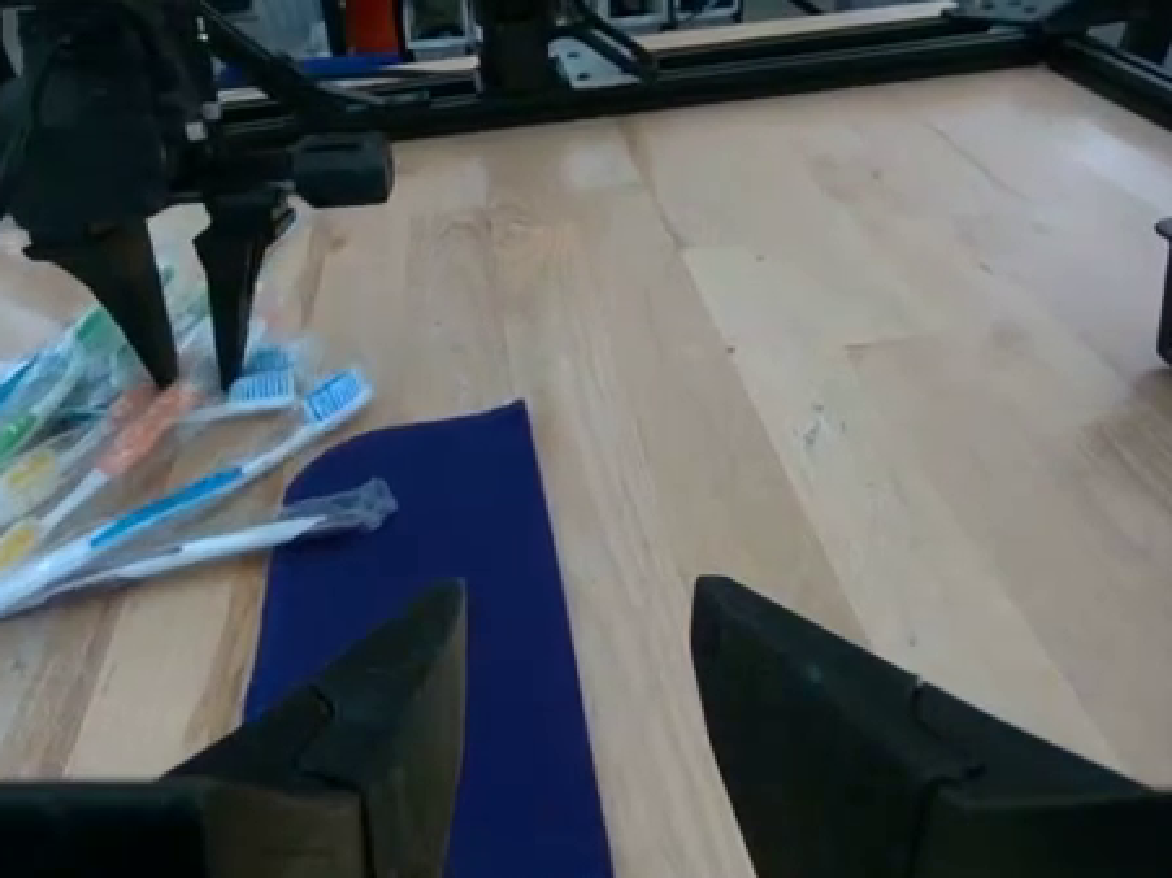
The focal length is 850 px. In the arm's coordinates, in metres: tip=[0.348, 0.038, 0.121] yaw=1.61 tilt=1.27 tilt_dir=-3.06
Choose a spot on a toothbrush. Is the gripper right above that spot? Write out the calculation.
Toothbrush: at (339, 398)
Going straight down, the gripper lands: below the picture
Offset right in the picture ≈ -0.090 m
Offset up in the picture ≈ 0.224 m
Picture right, in the arm's axes = (cos(yaw), sin(yaw)) = (cos(1.61), sin(1.61)) = (-0.039, 0.999)
Picture up, in the arm's axes = (-sin(yaw), cos(yaw)) = (-0.999, -0.039)
Move = offset right × picture right + offset up × picture up = -0.090 × (-0.039, 0.999) + 0.224 × (-0.999, -0.039) = (-0.220, -0.099) m
Target = tip + move = (0.348, 0.038) + (-0.220, -0.099) = (0.128, -0.061) m
Distance to move = √((-0.220)² + (-0.099)²) = 0.241 m
Lined up (within 0.02 m)? 0.241 ≥ 0.02, so no
